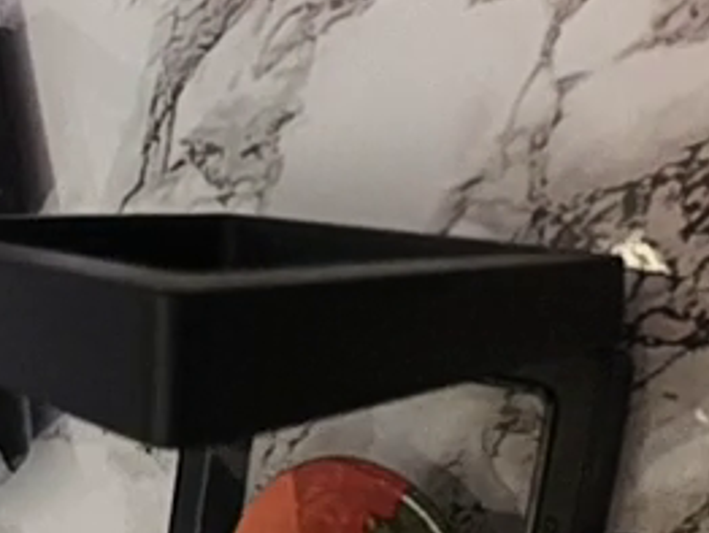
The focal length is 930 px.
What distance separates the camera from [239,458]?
14.5 centimetres

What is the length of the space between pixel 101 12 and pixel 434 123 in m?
0.094

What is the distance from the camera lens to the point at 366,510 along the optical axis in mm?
117

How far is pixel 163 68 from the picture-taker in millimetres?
177

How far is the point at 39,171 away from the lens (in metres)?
0.199

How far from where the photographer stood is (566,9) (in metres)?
0.125

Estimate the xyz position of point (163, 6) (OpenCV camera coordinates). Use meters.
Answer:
(-0.038, -0.052, 0.179)

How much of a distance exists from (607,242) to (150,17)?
10.9cm

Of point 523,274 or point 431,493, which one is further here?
point 431,493

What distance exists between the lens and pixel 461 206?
0.432 ft

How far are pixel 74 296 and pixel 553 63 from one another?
0.084 metres

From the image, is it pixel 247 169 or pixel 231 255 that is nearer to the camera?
pixel 231 255

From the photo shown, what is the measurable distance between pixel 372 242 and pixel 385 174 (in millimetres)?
27

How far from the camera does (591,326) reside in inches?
4.00

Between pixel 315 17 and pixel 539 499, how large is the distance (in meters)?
0.087

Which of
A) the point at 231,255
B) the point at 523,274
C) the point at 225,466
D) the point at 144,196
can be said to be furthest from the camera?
the point at 144,196

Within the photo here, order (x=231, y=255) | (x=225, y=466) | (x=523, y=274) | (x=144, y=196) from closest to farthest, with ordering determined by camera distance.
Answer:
(x=523, y=274) → (x=231, y=255) → (x=225, y=466) → (x=144, y=196)

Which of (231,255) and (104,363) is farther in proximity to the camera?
(231,255)

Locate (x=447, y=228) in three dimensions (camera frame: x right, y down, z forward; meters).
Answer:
(0.013, -0.005, 0.133)

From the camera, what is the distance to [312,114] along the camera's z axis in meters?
0.151

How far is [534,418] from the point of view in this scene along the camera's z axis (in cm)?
12.0

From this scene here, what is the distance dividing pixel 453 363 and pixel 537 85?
0.060 m

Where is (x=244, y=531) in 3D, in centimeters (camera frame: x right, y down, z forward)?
(-1.6, 3.8, 13.0)
